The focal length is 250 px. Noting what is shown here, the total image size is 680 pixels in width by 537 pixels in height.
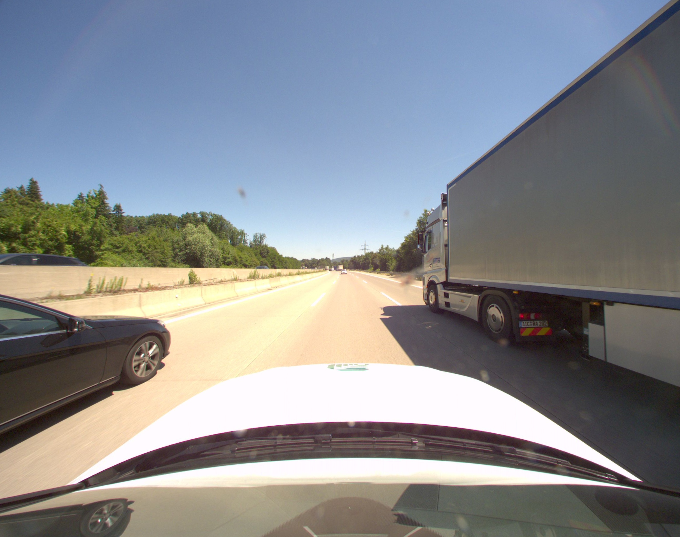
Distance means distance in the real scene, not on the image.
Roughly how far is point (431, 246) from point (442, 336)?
3.81 m

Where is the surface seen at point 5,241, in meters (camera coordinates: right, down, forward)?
(-30.24, -2.28, 22.65)

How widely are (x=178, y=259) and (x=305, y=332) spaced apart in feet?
175

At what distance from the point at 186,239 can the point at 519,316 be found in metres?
58.0

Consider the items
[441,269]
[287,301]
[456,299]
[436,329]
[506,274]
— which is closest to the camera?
[506,274]

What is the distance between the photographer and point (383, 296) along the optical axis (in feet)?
47.8

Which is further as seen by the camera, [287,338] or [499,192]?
[287,338]

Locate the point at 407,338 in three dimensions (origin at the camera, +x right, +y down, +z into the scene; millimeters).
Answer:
(1370, 1541, 5544)

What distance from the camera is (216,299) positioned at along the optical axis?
12.9 m

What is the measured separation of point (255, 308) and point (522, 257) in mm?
9242

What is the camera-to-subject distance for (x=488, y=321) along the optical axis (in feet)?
17.7

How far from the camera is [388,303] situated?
11485 mm

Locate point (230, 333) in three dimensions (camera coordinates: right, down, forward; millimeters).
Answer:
(-2783, 1612, 6211)

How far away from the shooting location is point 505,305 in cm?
488

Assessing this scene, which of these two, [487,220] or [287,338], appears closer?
[487,220]

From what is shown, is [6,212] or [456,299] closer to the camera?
[456,299]

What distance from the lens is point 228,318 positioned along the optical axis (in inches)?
324

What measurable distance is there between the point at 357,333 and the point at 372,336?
0.40m

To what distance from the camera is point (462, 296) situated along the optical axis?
22.6ft

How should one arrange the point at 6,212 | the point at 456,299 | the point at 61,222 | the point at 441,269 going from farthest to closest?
the point at 61,222, the point at 6,212, the point at 441,269, the point at 456,299

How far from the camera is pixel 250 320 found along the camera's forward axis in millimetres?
8004

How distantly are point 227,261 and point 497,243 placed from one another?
238 feet

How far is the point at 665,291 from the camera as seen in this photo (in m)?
2.38
